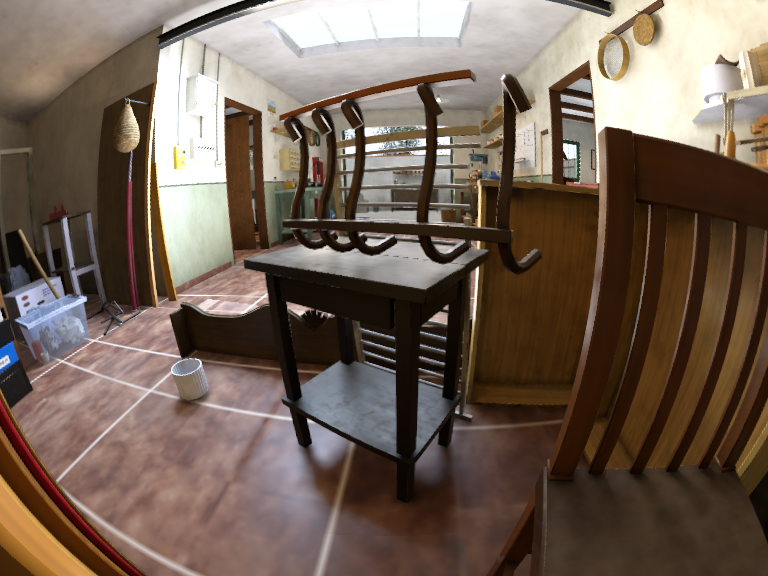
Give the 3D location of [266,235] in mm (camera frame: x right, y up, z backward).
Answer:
(-1717, 767, -4362)

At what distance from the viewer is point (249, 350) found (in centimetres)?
145.7

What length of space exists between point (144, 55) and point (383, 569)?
373.0 cm

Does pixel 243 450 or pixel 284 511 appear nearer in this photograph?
pixel 284 511

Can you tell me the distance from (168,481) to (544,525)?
101.8 cm

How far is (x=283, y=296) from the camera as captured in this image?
2.432 feet

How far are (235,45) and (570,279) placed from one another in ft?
12.431

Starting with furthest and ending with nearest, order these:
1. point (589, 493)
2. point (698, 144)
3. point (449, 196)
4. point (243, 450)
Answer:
point (449, 196) → point (698, 144) → point (243, 450) → point (589, 493)

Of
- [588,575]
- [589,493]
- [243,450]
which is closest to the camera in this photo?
[588,575]

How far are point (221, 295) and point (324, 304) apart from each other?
2157mm

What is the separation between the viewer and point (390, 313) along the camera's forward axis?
0.572m

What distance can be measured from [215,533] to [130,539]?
0.273m

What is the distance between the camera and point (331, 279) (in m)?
0.575

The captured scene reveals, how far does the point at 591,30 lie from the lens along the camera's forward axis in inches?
64.25

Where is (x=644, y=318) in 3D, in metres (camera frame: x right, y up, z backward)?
(0.269, -0.031, -0.248)

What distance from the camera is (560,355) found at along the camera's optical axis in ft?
3.613

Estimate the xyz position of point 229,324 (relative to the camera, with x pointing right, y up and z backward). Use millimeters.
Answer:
(-763, -180, -1427)

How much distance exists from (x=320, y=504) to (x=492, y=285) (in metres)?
0.905

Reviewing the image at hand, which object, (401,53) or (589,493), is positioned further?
(401,53)

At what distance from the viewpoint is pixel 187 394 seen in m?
1.082

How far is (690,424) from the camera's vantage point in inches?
9.20

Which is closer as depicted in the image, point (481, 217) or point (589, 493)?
point (589, 493)

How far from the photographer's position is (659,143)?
0.201 m
